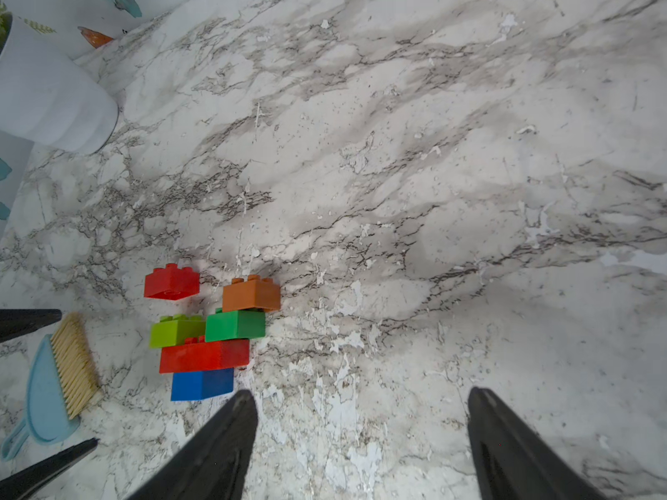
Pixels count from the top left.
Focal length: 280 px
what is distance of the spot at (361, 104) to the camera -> Approx. 25.3 centimetres
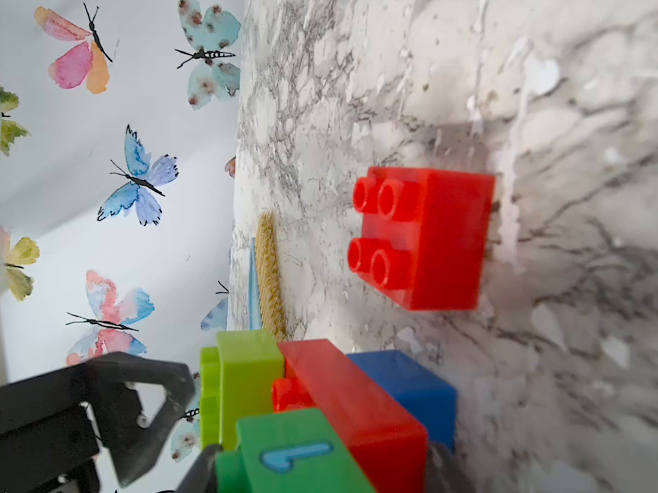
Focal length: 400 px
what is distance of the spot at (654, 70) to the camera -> Approx. 6.6 centimetres
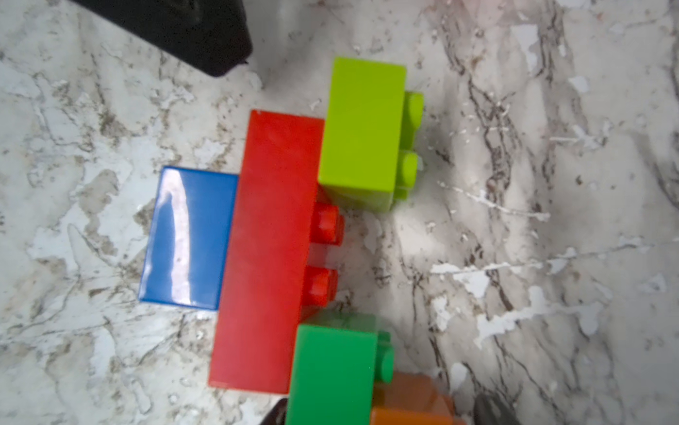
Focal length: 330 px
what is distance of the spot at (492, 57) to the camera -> Approx. 11.5 centimetres
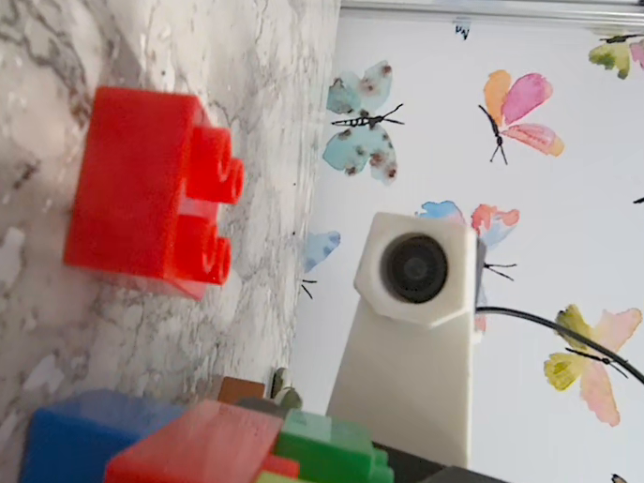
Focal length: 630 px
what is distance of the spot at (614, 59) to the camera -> Approx. 81.0 centimetres
